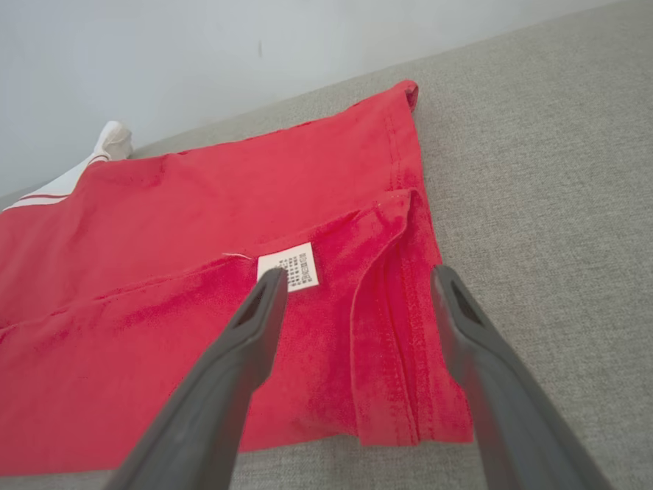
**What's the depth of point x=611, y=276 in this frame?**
0.130 m.

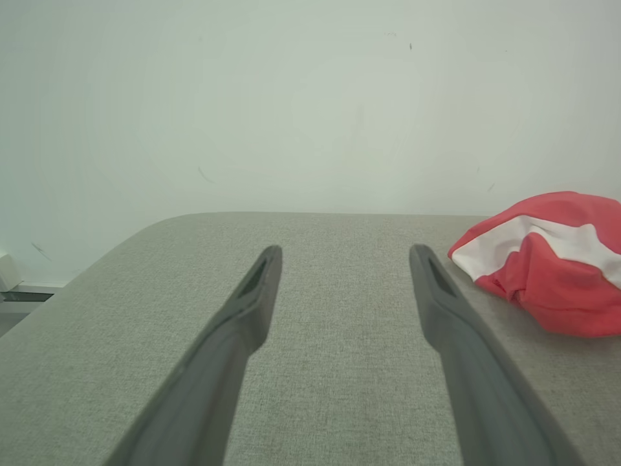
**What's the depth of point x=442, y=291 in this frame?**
0.087 m.

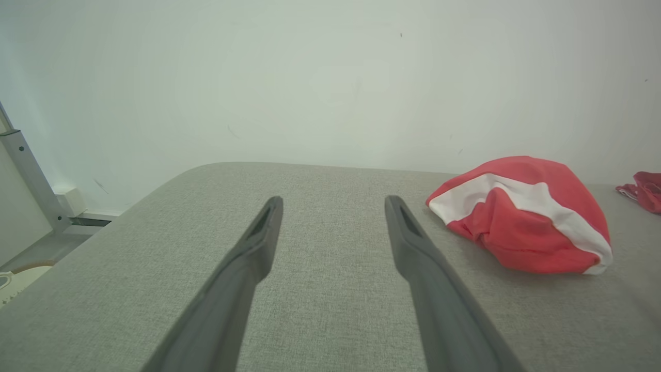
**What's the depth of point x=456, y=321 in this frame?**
0.062 m.

